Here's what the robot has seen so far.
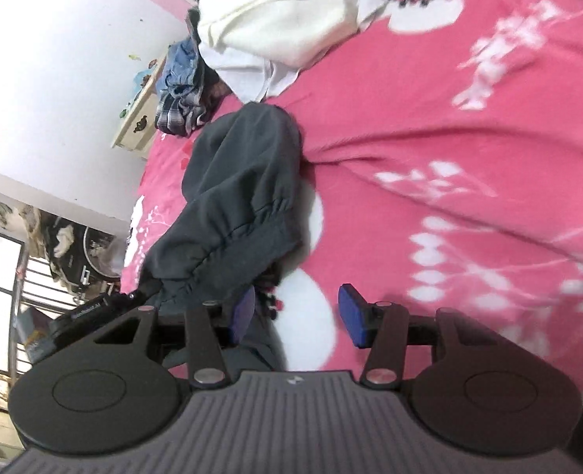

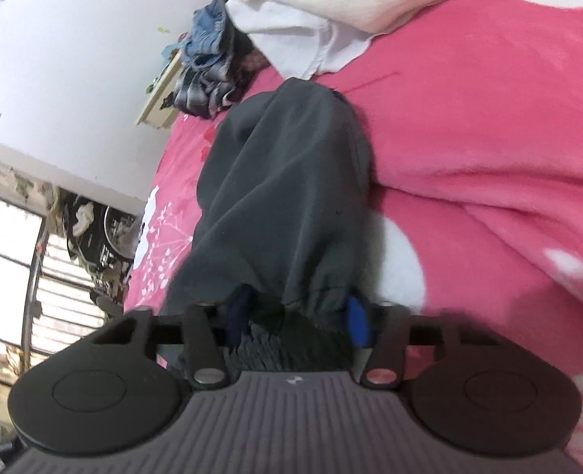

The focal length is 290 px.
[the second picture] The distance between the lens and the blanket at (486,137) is 5 inches.
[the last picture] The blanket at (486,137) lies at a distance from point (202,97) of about 15 inches.
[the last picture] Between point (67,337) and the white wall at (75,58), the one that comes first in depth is the white wall at (75,58).
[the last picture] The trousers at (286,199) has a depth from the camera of 6 inches.
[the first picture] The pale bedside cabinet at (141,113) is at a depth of 46 inches.
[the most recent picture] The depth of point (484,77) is 5 inches.
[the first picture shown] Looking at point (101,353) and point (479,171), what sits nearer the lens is point (101,353).
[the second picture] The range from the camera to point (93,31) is 40 inches.
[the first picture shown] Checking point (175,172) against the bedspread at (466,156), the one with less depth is the bedspread at (466,156).
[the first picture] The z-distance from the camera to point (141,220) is 27 inches.
